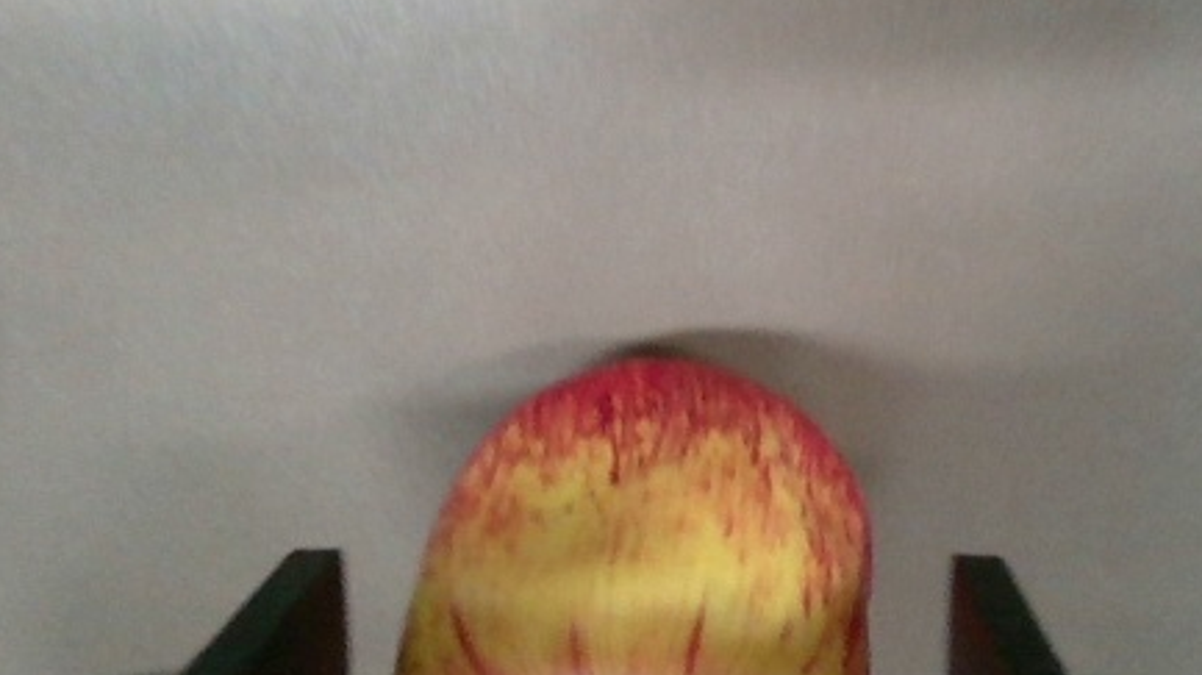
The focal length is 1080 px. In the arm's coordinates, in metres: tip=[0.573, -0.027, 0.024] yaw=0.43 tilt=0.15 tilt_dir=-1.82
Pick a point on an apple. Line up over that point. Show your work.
Apple: pixel (628, 634)
Going straight down, the gripper lands at: (646, 619)
Offset right in the picture ≈ 0.005 m
Offset up in the picture ≈ 0.021 m
Picture right, in the arm's axes = (cos(yaw), sin(yaw)) = (cos(0.43), sin(0.43)) = (0.909, 0.417)
Picture up, in the arm's axes = (-sin(yaw), cos(yaw)) = (-0.417, 0.909)
Move = offset right · picture right + offset up · picture up = 0.005 · (0.909, 0.417) + 0.021 · (-0.417, 0.909) = (-0.004, 0.021) m
Target = tip + move = (0.573, -0.027) + (-0.004, 0.021) = (0.569, -0.006) m
Distance to move = √((-0.004)² + 0.021²) = 0.021 m
Already lined up (within 0.02 m)? 0.021 ≥ 0.02, so no
